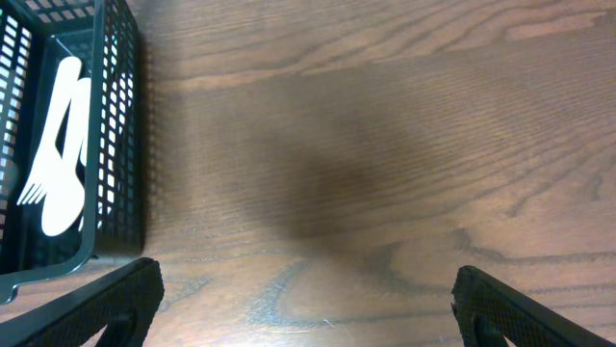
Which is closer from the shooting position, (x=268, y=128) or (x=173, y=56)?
(x=268, y=128)

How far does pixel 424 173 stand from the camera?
0.281m

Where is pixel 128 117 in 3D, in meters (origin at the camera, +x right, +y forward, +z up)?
(-0.156, 0.275, 0.049)

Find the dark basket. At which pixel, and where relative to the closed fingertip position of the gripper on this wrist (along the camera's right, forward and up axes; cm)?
(115,58), offset (-16.4, 17.5, 13.4)

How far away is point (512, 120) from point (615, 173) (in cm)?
9.5

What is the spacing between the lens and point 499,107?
0.303 metres

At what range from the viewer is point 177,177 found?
0.933 ft

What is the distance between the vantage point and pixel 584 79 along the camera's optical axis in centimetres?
31.2

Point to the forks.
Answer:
(44, 158)

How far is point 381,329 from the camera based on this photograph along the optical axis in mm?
238

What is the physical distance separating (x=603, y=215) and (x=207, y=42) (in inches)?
16.11

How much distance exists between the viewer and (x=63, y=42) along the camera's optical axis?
33.7 centimetres

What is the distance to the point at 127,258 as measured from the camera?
245mm

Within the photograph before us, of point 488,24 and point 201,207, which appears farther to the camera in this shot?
point 488,24

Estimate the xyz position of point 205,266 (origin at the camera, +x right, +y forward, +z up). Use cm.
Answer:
(-8.2, 25.7, -7.8)

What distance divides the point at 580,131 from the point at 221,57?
1.184 ft

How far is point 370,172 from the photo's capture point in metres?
0.283

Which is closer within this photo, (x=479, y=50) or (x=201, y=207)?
(x=201, y=207)

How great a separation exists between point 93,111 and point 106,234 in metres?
0.088
